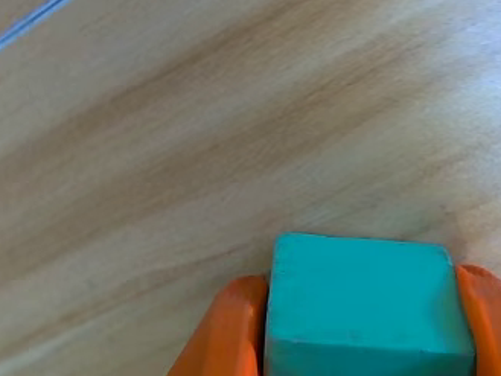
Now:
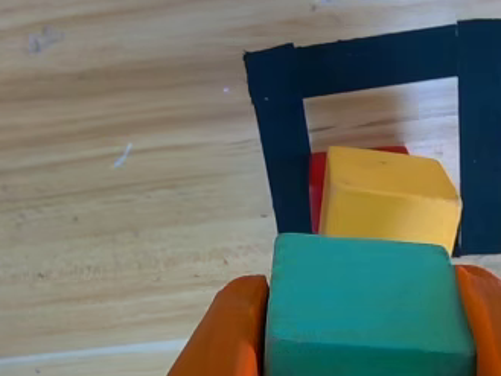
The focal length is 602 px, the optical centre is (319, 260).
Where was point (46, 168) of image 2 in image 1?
out of view
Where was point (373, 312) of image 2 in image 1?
moved
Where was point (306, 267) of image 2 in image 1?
moved
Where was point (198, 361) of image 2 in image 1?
on the gripper
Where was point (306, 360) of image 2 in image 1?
moved
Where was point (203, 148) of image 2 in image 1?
out of view
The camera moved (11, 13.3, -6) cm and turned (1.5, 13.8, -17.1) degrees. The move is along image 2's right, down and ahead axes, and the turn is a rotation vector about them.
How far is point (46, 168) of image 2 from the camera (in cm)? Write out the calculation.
In image 1: out of view, so can't triangulate
Depth by eye ≈ 25.5 cm
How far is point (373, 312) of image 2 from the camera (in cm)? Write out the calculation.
In image 1: it moved, so can't triangulate
Depth by eye ≈ 12.0 cm
